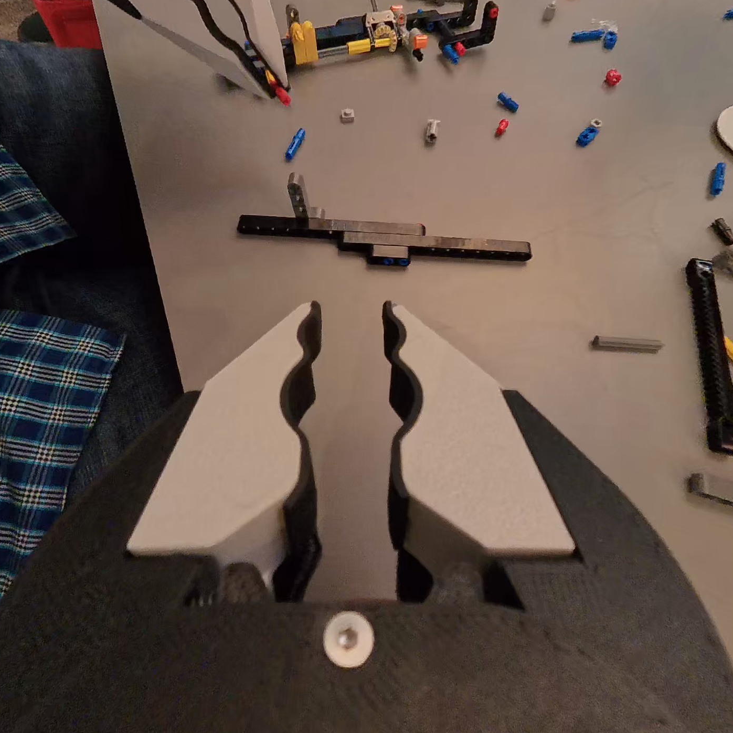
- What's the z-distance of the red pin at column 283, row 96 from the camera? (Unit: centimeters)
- about 21.0 centimeters
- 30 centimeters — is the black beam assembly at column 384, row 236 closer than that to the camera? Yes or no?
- yes
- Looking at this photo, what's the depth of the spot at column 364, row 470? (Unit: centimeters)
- about 18.3 centimeters
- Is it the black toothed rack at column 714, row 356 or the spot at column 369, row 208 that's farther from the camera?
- the spot at column 369, row 208
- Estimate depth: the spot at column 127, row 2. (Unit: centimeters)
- about 17.5 centimeters
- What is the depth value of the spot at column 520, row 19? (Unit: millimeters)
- about 322 millimeters
